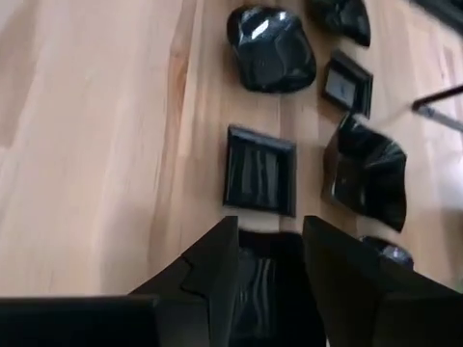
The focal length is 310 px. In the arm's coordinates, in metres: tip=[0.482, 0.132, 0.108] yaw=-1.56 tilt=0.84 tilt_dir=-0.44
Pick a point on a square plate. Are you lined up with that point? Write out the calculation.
Square plate: pixel (260, 168)
Spot straight below the gripper: (184, 258)
Error right in the picture: about 0.054 m
Error up in the picture: about 0.071 m
Picture right, in the arm's axes = (cos(yaw), sin(yaw)) = (cos(-1.56), sin(-1.56)) = (0.011, -1.000)
Picture up, in the arm's axes = (-sin(yaw), cos(yaw)) = (1.000, 0.011)
Move = error right * picture right + error up * picture up = 0.054 * (0.011, -1.000) + 0.071 * (1.000, 0.011) = (0.072, -0.053) m
New position = tip + move = (0.482, 0.132) + (0.072, -0.053) = (0.554, 0.079) m
Distance to move = sqrt(0.072^2 + (-0.053)^2) = 0.089 m
Lined up (within 0.02 m)? 0.089 >= 0.02, so no
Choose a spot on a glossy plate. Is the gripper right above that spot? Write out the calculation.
Glossy plate: pixel (265, 280)
Spot straight below the gripper: (184, 258)
Error right in the picture: about 0.062 m
Error up in the picture: about -0.013 m
Picture right, in the arm's axes = (cos(yaw), sin(yaw)) = (cos(-1.56), sin(-1.56)) = (0.011, -1.000)
Picture up, in the arm's axes = (-sin(yaw), cos(yaw)) = (1.000, 0.011)
Move = error right * picture right + error up * picture up = 0.062 * (0.011, -1.000) + (-0.013) * (1.000, 0.011) = (-0.012, -0.062) m
New position = tip + move = (0.482, 0.132) + (-0.012, -0.062) = (0.470, 0.070) m
Distance to move = sqrt((-0.012)^2 + (-0.062)^2) = 0.063 m
Lined up (within 0.02 m)? 0.063 >= 0.02, so no
